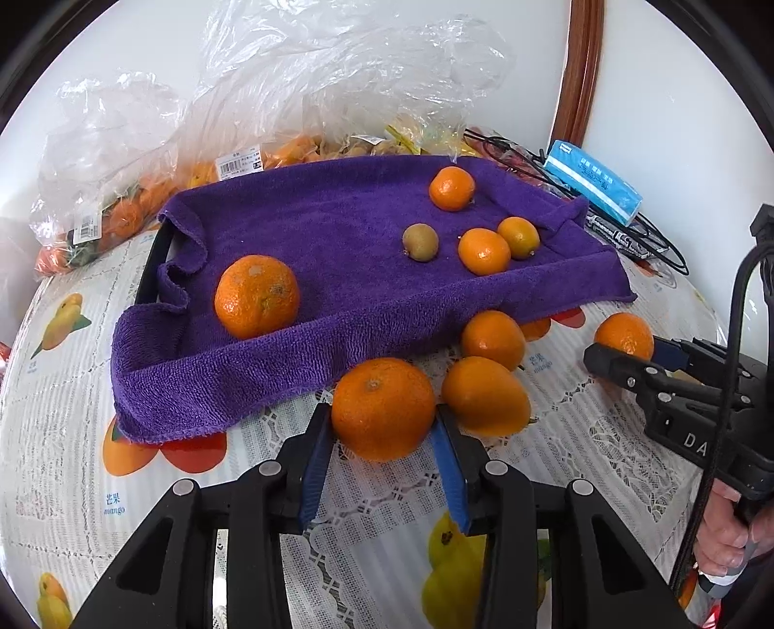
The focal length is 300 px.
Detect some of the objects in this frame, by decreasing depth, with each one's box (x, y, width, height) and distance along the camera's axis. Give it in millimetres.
blue tissue pack: [544, 140, 98, 85]; 308 mm
purple towel: [111, 156, 525, 287]; 190 mm
small brown round fruit: [402, 224, 37, 38]; 185 mm

